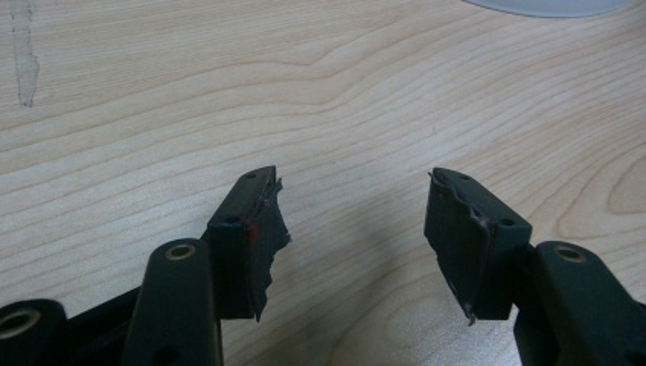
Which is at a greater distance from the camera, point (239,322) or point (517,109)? Point (517,109)
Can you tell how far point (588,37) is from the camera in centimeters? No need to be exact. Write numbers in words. Nineteen centimetres
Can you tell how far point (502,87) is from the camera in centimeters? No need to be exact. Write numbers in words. Sixteen centimetres
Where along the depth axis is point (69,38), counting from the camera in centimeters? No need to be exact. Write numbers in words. Sixteen centimetres
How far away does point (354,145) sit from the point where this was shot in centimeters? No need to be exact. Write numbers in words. Fourteen centimetres
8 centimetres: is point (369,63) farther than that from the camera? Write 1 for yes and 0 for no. 1
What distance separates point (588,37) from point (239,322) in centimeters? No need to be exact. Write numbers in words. Twenty-three centimetres
